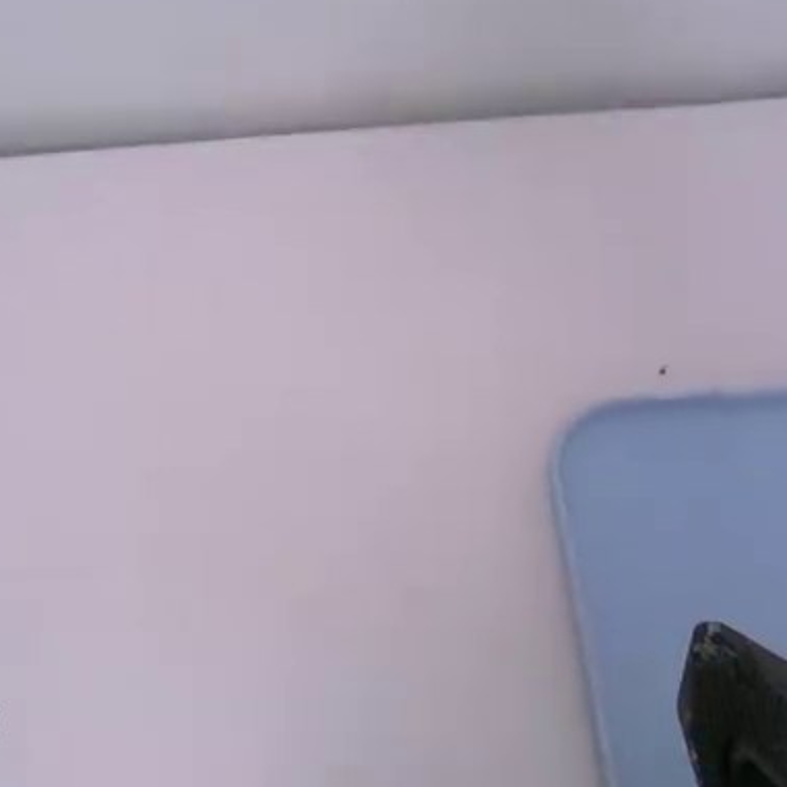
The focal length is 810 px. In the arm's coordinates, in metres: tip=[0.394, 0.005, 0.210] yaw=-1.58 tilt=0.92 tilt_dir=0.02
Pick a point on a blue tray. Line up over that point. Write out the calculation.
Blue tray: pixel (779, 556)
Going straight down, the gripper lands at: (363, 752)
Gap right in the picture ≈ 0.177 m
Gap up in the picture ≈ 0.073 m
Picture right, in the arm's axes = (cos(yaw), sin(yaw)) = (cos(-1.58), sin(-1.58)) = (-0.009, -1.000)
Picture up, in the arm's axes = (-sin(yaw), cos(yaw)) = (1.000, -0.009)
Move = gap right · picture right + gap up · picture up = 0.177 · (-0.009, -1.000) + 0.073 · (1.000, -0.009) = (0.071, -0.178) m
Target = tip + move = (0.394, 0.005) + (0.071, -0.178) = (0.465, -0.173) m
Distance to move = √(0.071² + (-0.178)²) = 0.192 m
Lined up before the move (within 0.02 m)? 0.192 ≥ 0.02, so no
